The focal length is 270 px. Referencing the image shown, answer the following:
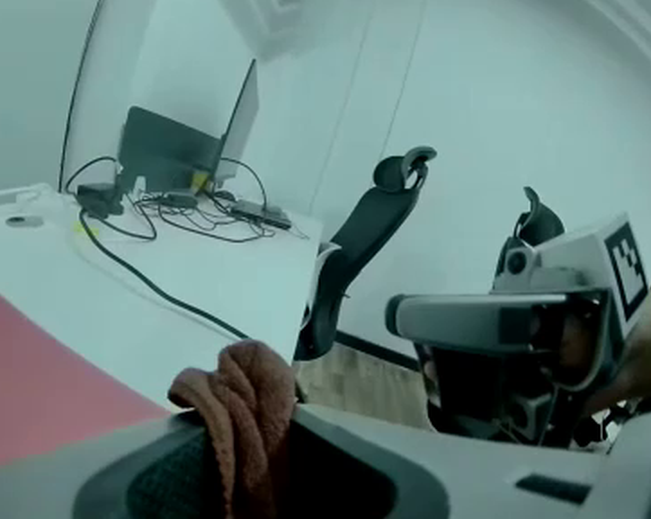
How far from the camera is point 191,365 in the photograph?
0.203 metres

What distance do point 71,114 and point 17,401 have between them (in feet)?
3.016

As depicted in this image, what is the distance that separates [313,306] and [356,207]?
1.624ft

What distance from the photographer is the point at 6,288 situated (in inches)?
5.97

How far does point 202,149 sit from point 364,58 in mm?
1165

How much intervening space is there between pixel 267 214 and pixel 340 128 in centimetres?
89.5

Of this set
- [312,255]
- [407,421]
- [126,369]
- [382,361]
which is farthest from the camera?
[382,361]

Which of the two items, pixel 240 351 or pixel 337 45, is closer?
pixel 240 351

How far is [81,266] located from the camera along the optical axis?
0.827 feet

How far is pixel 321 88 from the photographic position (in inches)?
59.93

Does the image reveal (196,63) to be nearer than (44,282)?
No

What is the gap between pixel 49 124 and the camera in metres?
0.482

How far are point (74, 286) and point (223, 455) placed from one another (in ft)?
0.906

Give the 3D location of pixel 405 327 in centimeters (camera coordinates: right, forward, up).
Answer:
(4.5, 14.9, -3.7)

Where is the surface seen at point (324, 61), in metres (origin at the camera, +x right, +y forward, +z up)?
(0.047, 1.479, 1.193)

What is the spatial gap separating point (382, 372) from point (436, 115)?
1.669 m

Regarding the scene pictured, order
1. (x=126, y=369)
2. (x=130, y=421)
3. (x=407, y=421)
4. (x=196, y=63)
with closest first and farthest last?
(x=130, y=421), (x=126, y=369), (x=196, y=63), (x=407, y=421)

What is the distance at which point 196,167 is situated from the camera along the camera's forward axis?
1.012 meters

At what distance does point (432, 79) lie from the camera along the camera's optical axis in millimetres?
1502

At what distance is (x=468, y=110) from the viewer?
153.6 centimetres

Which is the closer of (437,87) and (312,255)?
(312,255)

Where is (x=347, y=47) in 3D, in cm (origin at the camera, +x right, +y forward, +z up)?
(19.4, 145.9, 127.6)

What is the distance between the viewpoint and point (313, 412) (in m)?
0.095
